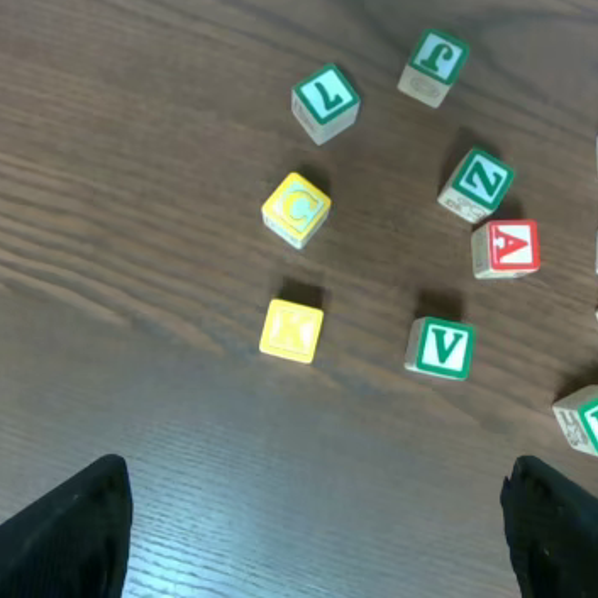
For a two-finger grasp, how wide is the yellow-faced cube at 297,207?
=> Looks like 3.2 cm.
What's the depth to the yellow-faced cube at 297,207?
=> Looks like 31.4 cm.
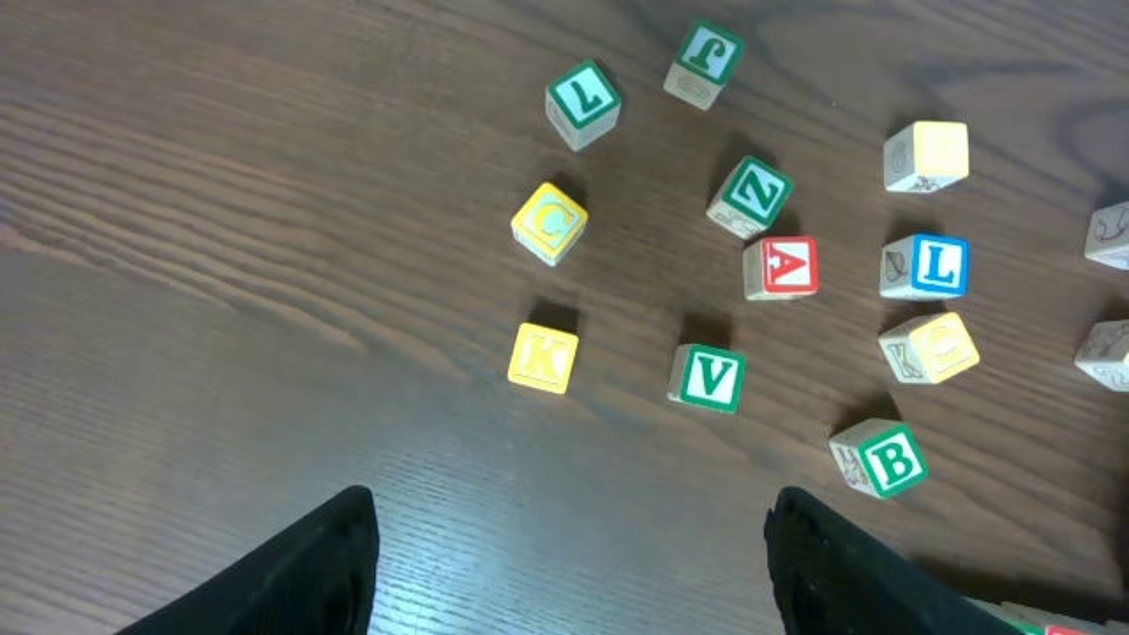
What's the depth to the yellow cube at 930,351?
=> Looks like 29.7 cm.
